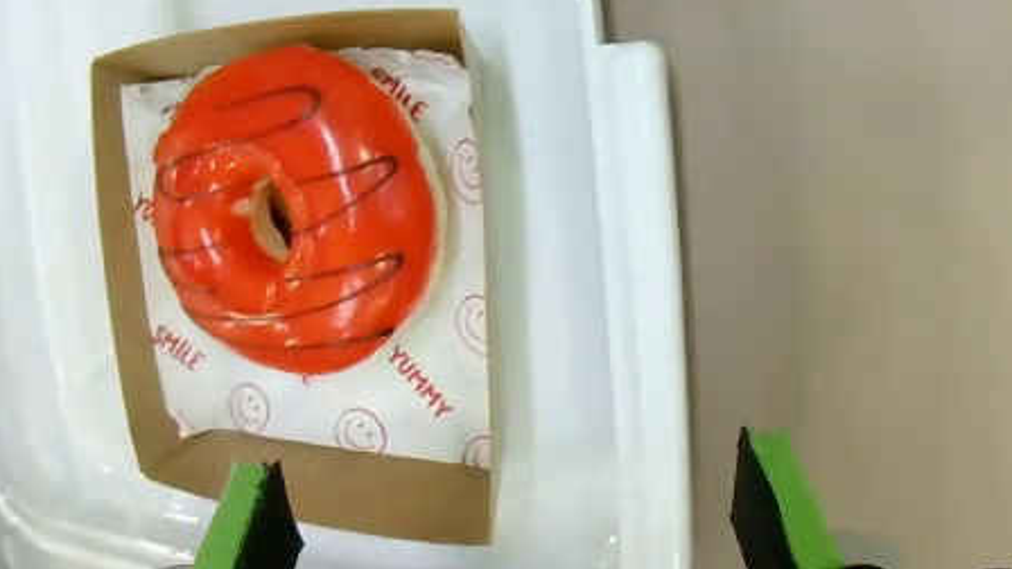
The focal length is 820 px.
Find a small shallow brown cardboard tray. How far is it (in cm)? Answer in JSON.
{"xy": [367, 493], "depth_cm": 23.9}
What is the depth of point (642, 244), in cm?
19.2
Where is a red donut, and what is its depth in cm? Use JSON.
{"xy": [297, 215], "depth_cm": 20.8}
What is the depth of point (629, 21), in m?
0.21
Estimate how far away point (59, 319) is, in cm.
31.0
